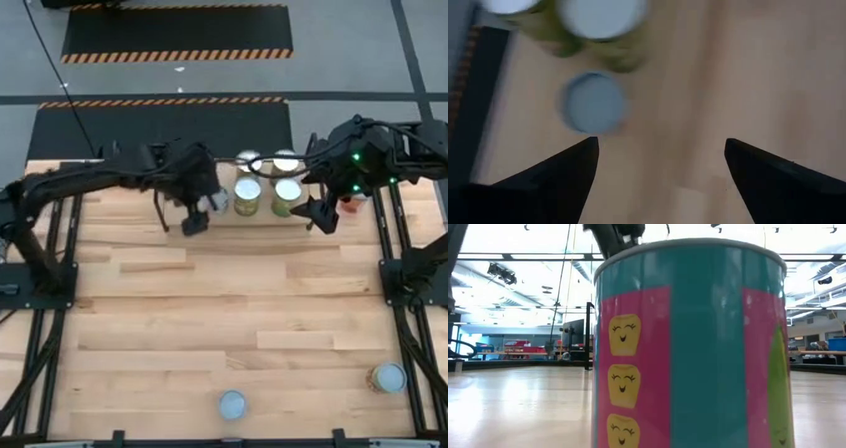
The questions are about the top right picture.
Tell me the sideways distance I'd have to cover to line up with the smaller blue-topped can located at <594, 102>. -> left 0.062 m
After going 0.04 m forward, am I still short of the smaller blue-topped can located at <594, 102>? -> yes
